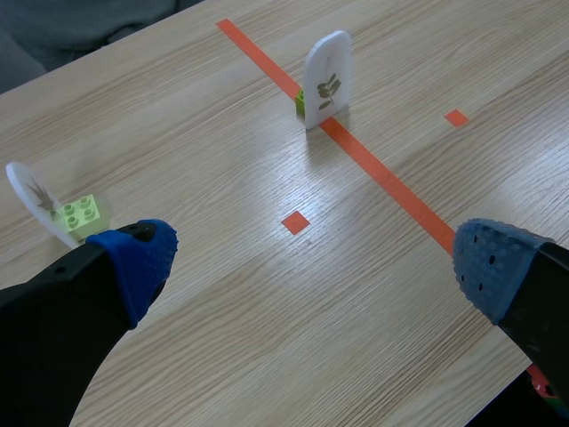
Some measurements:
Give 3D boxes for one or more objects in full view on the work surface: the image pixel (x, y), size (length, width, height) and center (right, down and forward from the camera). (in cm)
- white plant marker: [40, 202], [6.2, 1.6, 8.8], [-20.8, 0.3, 31.3] cm
- white plant marker: [328, 66], [5.7, 1.6, 9.0], [4.2, -12.8, 35.2] cm

